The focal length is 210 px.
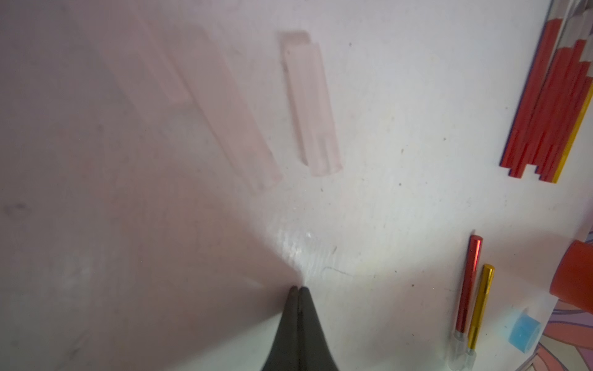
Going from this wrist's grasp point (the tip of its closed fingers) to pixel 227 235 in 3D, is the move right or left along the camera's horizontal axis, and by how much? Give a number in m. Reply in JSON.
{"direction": "left", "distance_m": 0.025}

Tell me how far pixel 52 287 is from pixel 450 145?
179mm

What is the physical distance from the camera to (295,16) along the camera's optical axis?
6.7 centimetres

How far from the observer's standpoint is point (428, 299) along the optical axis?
161 mm

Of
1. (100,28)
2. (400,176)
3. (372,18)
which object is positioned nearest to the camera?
(100,28)

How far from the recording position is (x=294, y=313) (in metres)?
0.076

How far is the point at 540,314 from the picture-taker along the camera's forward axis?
388 mm

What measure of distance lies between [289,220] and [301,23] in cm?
6.6

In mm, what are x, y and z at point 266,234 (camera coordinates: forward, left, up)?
(82, 12, -19)

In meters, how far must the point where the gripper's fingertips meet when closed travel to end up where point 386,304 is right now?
0.075

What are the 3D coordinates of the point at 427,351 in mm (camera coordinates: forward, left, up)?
(185, -116, -141)

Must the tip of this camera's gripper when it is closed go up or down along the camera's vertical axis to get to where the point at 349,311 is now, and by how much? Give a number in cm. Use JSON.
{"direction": "down", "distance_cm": 1.9}

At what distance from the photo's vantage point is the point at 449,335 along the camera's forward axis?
0.661 feet

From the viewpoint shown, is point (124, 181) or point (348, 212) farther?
point (348, 212)

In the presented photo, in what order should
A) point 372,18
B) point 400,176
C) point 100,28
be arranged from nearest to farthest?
point 100,28 → point 372,18 → point 400,176

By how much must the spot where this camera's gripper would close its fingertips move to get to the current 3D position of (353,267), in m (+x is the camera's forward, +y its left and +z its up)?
(0.016, -0.030, 0.008)

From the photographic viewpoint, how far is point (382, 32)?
0.084 m

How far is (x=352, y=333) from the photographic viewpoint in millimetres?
125

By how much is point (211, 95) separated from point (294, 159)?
3.4cm

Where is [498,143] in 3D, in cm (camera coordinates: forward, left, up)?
(15.2, -14.8, 2.7)

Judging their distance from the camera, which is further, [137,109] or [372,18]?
[372,18]

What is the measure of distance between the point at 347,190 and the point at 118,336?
0.315 feet

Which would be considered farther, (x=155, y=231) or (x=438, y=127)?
(x=438, y=127)

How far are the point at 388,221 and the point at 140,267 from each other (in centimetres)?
11.1

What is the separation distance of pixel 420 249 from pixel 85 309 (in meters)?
0.163

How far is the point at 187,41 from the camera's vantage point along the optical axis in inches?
2.21

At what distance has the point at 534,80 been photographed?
0.148 meters
